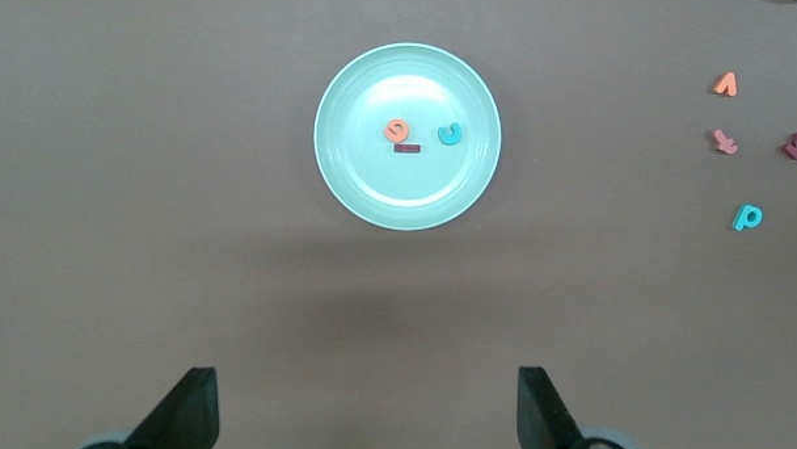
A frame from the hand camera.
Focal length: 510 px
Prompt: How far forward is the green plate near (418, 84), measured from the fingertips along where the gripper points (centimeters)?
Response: 39.6 cm in the pointing direction.

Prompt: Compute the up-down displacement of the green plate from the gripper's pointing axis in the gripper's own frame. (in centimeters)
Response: That's 13.7 cm up, gripper frame.

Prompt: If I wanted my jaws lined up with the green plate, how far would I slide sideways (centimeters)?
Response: Probably 2.8 cm right.

